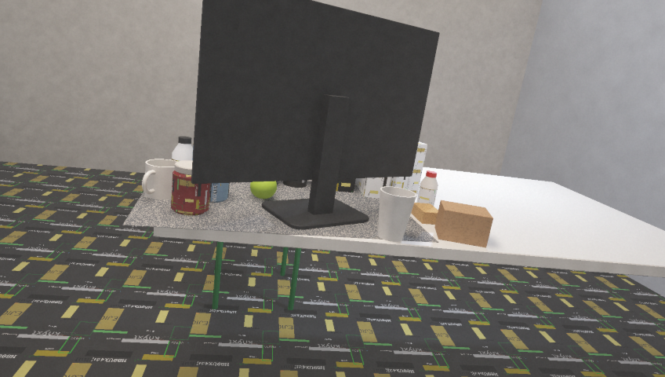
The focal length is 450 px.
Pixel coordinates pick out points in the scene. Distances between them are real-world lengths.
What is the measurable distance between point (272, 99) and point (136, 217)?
358 millimetres

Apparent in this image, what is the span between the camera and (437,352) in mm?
2132

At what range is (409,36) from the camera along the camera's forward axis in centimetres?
107.2

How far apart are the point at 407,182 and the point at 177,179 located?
2.212 ft

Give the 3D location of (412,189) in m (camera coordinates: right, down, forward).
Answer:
(0.238, 0.004, 1.338)

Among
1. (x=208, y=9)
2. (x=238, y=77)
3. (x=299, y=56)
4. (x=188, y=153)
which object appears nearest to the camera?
(x=208, y=9)

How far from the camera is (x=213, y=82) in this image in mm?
828

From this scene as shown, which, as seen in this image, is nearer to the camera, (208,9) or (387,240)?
(208,9)

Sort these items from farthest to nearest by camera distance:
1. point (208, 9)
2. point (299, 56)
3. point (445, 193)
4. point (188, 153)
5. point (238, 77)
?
point (445, 193) → point (188, 153) → point (299, 56) → point (238, 77) → point (208, 9)

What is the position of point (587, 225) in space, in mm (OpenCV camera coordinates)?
(755, 110, 1323)

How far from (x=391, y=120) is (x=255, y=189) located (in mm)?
379

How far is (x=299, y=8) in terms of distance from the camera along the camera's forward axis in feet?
2.901

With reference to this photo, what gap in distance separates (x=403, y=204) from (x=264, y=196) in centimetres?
35.8

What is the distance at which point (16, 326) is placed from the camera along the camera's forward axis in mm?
1876

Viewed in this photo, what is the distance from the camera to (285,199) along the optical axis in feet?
3.758

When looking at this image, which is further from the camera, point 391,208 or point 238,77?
point 391,208

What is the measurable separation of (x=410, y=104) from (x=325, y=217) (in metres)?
0.375

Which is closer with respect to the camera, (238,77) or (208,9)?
(208,9)

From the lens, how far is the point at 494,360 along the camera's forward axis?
213.0cm

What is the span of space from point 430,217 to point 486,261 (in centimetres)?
17.8

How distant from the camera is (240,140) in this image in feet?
2.932

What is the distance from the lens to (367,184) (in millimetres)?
1262

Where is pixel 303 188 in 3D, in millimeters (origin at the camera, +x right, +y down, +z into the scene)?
(-83, 1, 1264)
